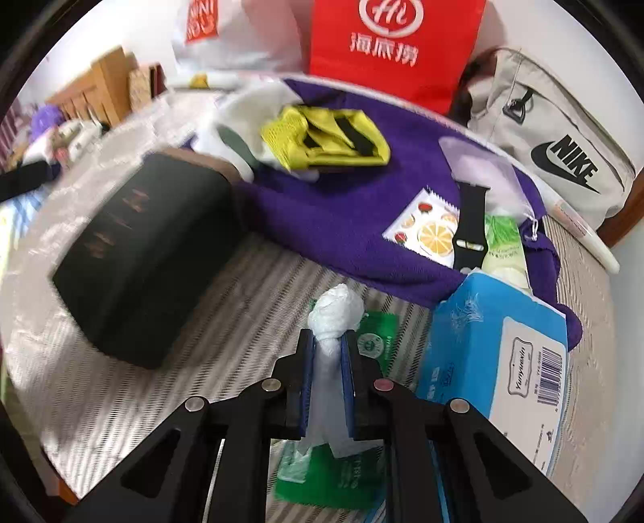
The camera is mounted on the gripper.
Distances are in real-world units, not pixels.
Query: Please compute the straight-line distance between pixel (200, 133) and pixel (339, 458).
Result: The distance is about 222 mm.
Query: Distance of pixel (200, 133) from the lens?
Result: Looks like 143 mm.
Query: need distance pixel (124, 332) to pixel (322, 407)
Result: Close to 100 mm.
